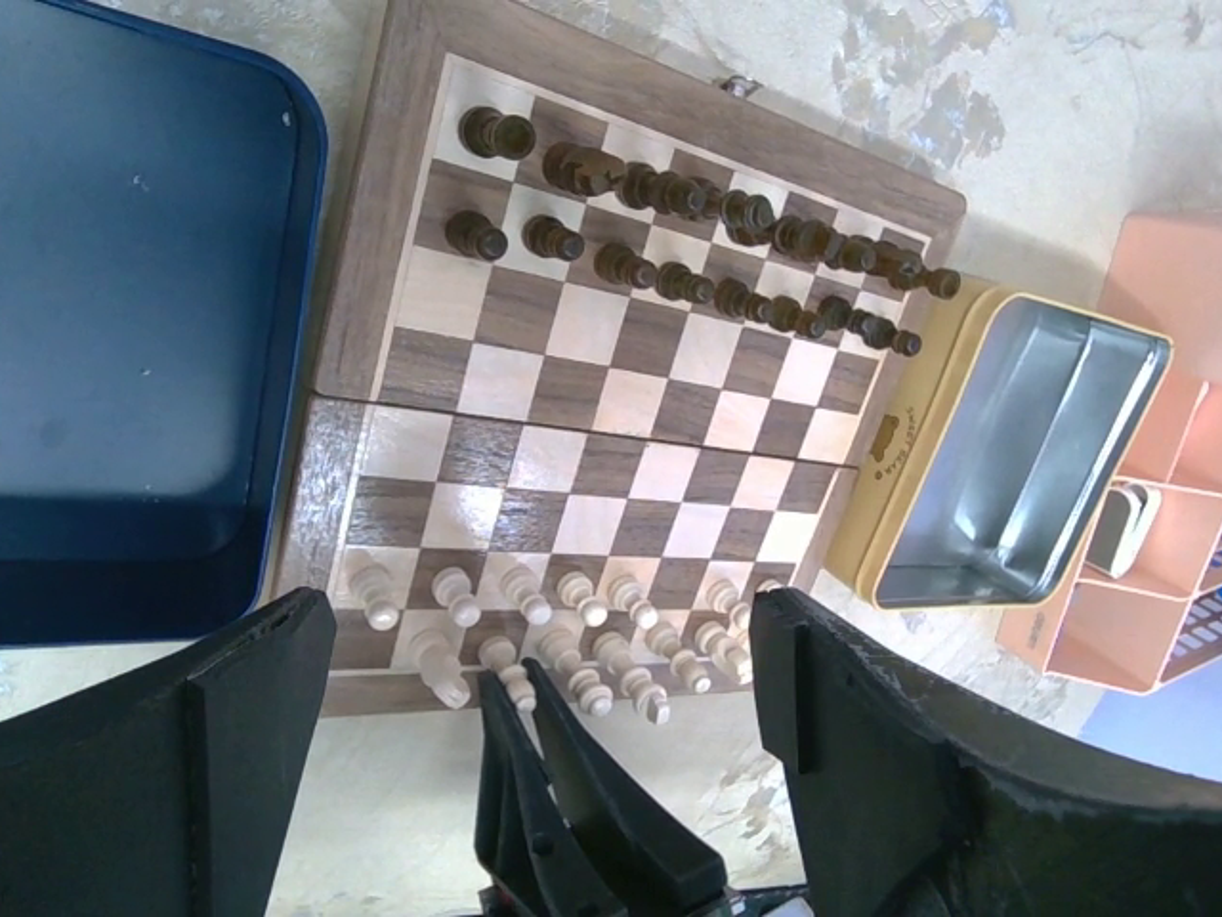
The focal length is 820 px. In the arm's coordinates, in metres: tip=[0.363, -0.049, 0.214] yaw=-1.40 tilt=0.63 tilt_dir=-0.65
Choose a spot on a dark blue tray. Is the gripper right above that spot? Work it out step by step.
Dark blue tray: pixel (50, 161)
Going straight down, the gripper lands at: (338, 361)
Gap right in the picture ≈ -0.075 m
Gap up in the picture ≈ 0.068 m
Picture right, in the arm's axes = (cos(yaw), sin(yaw)) = (cos(-1.40), sin(-1.40)) = (0.170, -0.985)
Picture up, in the arm's axes = (-sin(yaw), cos(yaw)) = (0.985, 0.170)
Move = gap right · picture right + gap up · picture up = -0.075 · (0.170, -0.985) + 0.068 · (0.985, 0.170) = (0.054, 0.085) m
New position = tip + move = (0.363, -0.049) + (0.054, 0.085) = (0.417, 0.036) m
Length of the move = √(0.054² + 0.085²) = 0.101 m
Lined up (within 0.02 m)? 0.101 ≥ 0.02, so no
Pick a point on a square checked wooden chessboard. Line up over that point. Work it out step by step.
Square checked wooden chessboard: pixel (524, 342)
Going straight down, the gripper lands at: (338, 361)
Gap right in the picture ≈ 0.071 m
Gap up in the picture ≈ -0.002 m
Picture right, in the arm's axes = (cos(yaw), sin(yaw)) = (cos(-1.40), sin(-1.40)) = (0.170, -0.985)
Picture up, in the arm's axes = (-sin(yaw), cos(yaw)) = (0.985, 0.170)
Move = gap right · picture right + gap up · picture up = 0.071 · (0.170, -0.985) + (-0.002) · (0.985, 0.170) = (0.010, -0.070) m
New position = tip + move = (0.363, -0.049) + (0.010, -0.070) = (0.373, -0.119) m
Length of the move = √(0.010² + (-0.070)²) = 0.071 m
Lined up already (within 0.02 m)? 0.071 ≥ 0.02, so no
